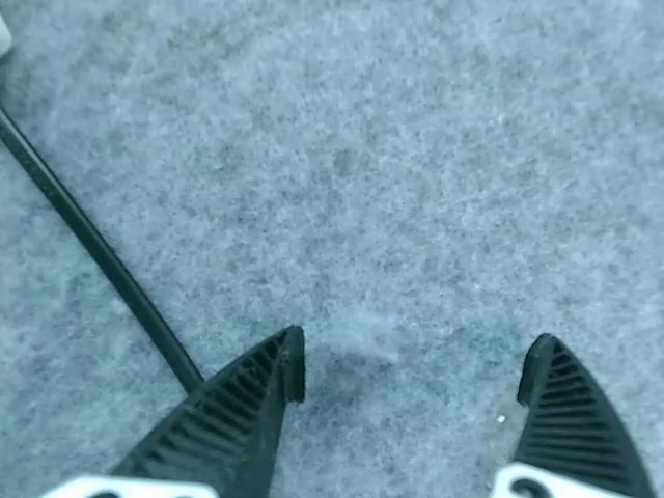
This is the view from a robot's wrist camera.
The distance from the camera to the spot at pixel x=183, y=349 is 0.123 m.
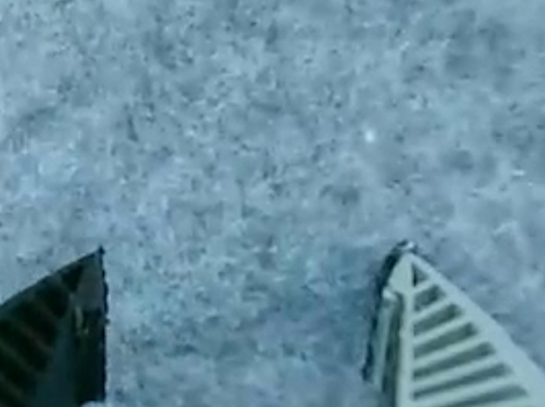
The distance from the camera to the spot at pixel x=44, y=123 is 0.126 m.
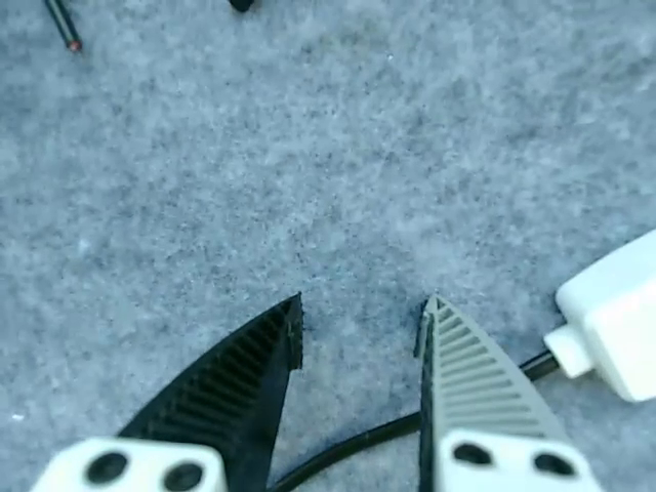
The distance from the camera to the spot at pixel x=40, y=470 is 0.143 m.
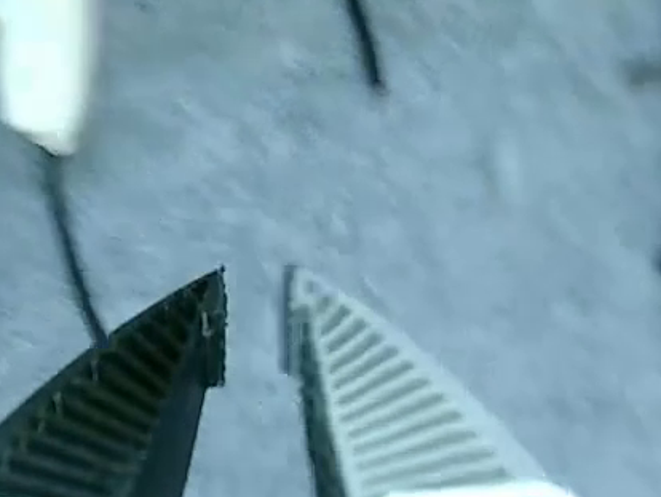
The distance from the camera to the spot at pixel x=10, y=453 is 0.084 m.
